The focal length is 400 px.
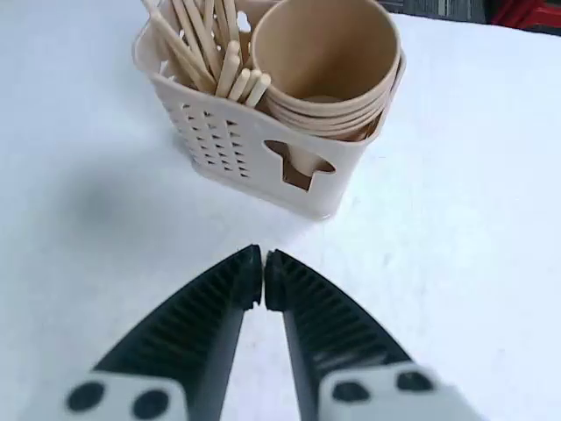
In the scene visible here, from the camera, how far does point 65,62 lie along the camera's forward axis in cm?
41.9

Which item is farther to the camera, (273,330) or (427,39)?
(427,39)

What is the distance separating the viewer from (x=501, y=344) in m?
0.331

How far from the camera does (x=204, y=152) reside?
31.5 centimetres

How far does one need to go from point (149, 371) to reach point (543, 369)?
0.359 metres

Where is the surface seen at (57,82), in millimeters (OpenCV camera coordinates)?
(-225, -126, 412)

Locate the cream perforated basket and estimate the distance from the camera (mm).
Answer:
(220, 141), 277 mm

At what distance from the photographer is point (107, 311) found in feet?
1.122

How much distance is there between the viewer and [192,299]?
0.354 feet

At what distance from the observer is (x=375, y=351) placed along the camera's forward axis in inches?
3.47

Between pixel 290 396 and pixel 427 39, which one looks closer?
pixel 290 396

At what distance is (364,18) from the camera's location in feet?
0.705

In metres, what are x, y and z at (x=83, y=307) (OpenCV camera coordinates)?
(-0.165, 0.088, 0.343)

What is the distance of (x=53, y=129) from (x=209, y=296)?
0.366 m

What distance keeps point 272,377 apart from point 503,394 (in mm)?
187

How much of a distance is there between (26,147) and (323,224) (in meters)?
0.298

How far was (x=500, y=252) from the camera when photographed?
353mm

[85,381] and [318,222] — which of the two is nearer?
[85,381]
